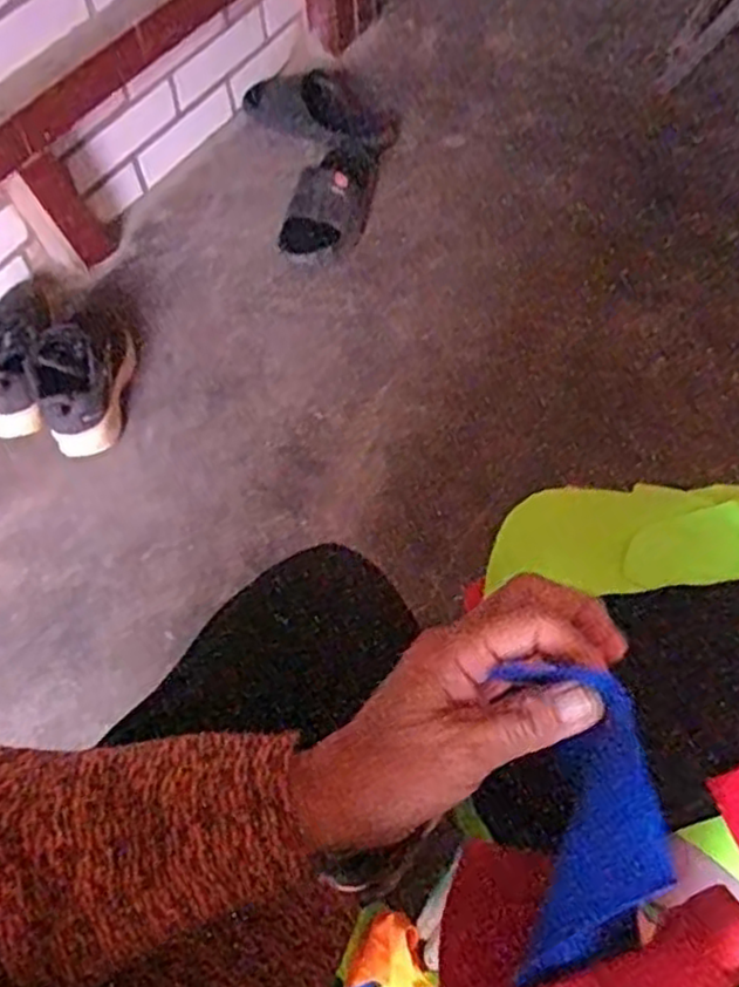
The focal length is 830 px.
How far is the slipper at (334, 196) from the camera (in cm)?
127.2
